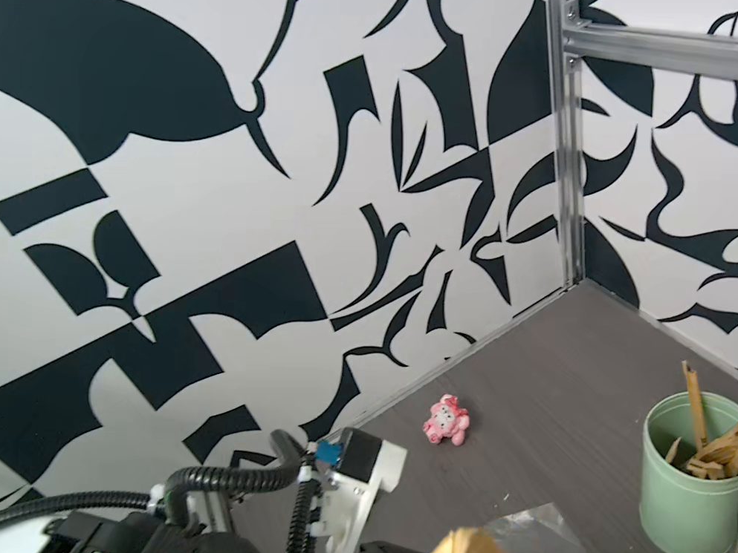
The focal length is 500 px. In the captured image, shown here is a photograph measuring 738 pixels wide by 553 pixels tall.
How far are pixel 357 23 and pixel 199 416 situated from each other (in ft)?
1.775

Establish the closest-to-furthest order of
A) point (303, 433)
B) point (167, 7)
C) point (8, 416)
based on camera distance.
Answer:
point (167, 7)
point (8, 416)
point (303, 433)

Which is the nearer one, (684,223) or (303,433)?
(684,223)

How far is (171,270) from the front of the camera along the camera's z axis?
66.8cm

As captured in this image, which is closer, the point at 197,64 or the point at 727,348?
the point at 197,64

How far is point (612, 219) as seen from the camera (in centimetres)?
80.4

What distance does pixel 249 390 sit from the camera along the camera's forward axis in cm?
78.1

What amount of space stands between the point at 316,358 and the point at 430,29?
1.537 ft

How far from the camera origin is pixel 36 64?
546 mm

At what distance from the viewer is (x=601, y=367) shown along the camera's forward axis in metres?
0.727

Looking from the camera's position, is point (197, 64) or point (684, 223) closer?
point (197, 64)

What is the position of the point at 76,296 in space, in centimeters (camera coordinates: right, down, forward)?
(-32.3, 2.6, 63.9)

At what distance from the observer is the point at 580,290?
0.878 metres

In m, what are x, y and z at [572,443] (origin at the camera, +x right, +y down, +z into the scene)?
(0.285, 0.219, 0.645)

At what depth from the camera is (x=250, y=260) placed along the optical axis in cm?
70.3

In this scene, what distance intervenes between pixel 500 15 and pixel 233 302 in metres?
0.518

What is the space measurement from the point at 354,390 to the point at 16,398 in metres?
0.433

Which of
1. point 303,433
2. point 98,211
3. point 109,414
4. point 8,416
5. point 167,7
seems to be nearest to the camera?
point 167,7

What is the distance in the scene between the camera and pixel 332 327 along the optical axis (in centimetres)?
79.3

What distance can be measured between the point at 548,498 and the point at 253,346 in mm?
455

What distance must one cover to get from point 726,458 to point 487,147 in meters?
0.524

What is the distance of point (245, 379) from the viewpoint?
0.770 m

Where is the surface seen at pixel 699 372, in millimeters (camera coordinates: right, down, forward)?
(489, 132, 658)
